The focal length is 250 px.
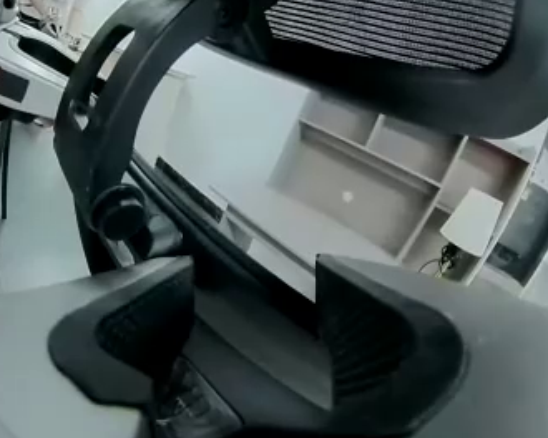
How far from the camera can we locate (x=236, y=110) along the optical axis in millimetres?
1275

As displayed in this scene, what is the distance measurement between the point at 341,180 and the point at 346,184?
31mm

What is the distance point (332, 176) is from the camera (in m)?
1.12

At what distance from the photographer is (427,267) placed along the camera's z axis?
0.89 meters

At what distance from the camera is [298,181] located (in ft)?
3.90

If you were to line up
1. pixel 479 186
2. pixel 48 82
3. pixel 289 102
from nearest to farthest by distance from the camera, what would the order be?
pixel 48 82 < pixel 479 186 < pixel 289 102

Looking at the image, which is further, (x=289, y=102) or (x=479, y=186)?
(x=289, y=102)

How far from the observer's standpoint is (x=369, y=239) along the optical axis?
1091 mm

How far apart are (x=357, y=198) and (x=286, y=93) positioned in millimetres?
601

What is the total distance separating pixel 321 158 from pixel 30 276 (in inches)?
48.27

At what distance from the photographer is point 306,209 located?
118.6 centimetres

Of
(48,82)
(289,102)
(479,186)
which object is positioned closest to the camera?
(48,82)

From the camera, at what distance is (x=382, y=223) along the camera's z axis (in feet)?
3.44

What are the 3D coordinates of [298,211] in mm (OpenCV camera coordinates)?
(112, -32, 1192)

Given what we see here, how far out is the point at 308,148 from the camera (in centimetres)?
112.3

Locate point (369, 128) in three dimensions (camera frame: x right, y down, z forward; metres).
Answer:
(0.398, -0.349, 0.958)

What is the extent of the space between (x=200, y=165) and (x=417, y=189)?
116.0 centimetres

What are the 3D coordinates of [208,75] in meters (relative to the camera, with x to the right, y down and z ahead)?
(-0.400, -0.861, 1.325)

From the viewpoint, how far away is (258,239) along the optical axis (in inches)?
34.24

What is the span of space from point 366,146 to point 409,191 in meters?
0.25

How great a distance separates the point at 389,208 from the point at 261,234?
0.55 metres

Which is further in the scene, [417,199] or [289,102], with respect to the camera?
[289,102]
